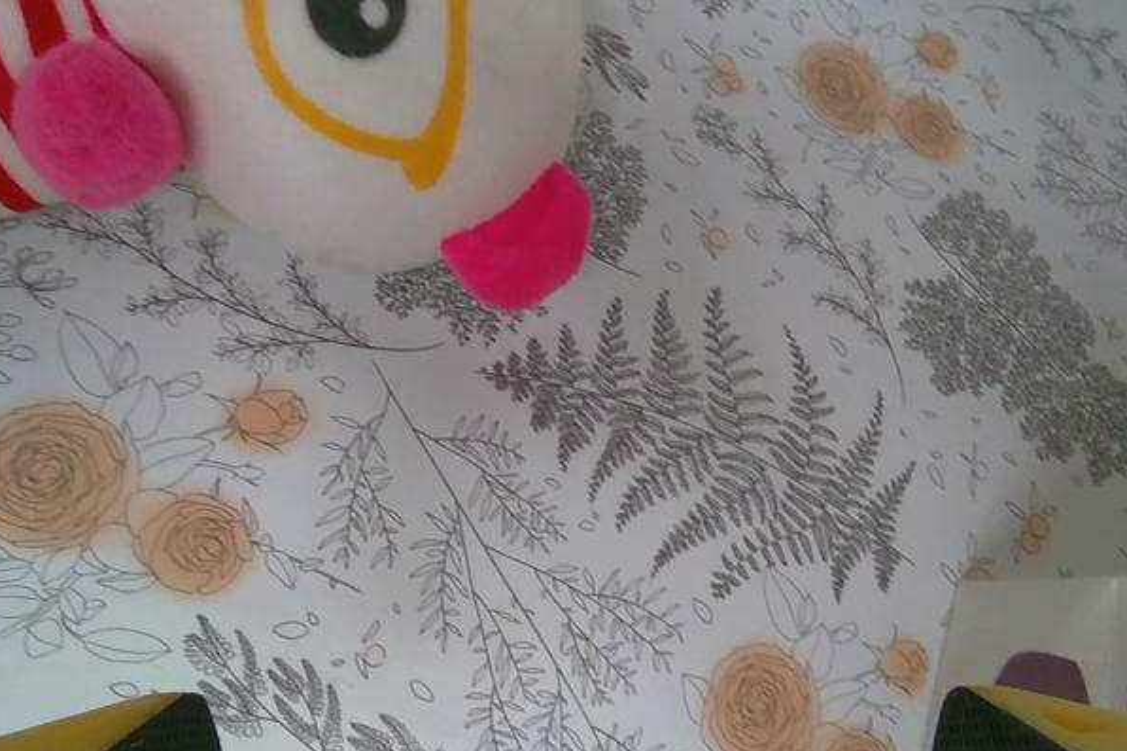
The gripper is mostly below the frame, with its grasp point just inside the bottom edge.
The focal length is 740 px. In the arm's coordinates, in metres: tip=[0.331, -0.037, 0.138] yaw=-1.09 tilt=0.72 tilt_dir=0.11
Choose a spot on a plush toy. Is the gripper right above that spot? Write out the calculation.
Plush toy: pixel (388, 133)
Where the gripper would land: (438, 665)
Error right in the image ≈ -0.024 m
Error up in the image ≈ 0.114 m
Image right, in the arm's axes = (cos(yaw), sin(yaw)) = (cos(-1.09), sin(-1.09)) = (0.462, -0.887)
Image up, in the arm's axes = (-sin(yaw), cos(yaw)) = (0.887, 0.462)
Move = error right * image right + error up * image up = -0.024 * (0.462, -0.887) + 0.114 * (0.887, 0.462) = (0.090, 0.074) m
New position = tip + move = (0.331, -0.037) + (0.090, 0.074) = (0.421, 0.037) m
Distance to move = sqrt(0.090^2 + 0.074^2) = 0.117 m
Lined up (within 0.02 m)? 0.117 >= 0.02, so no
